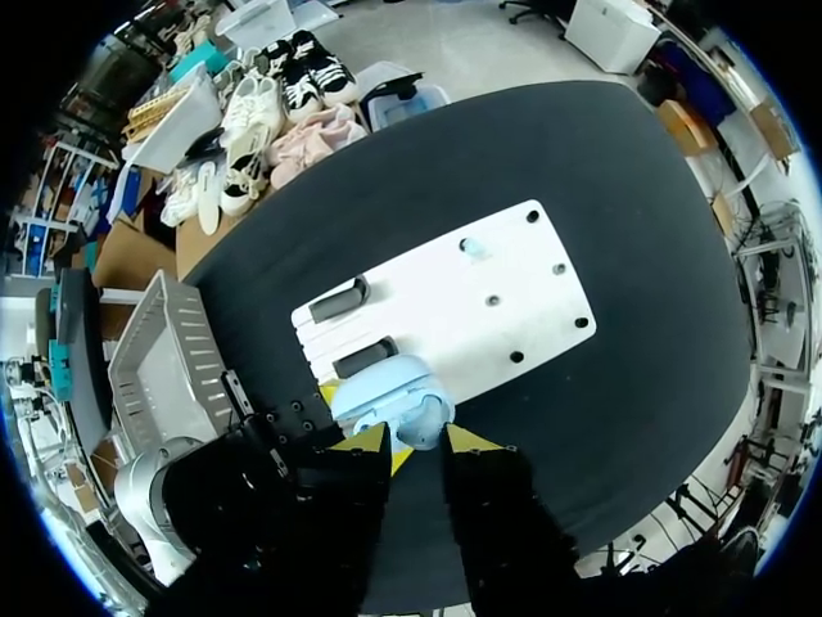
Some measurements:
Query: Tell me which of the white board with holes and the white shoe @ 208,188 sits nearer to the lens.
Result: white board with holes
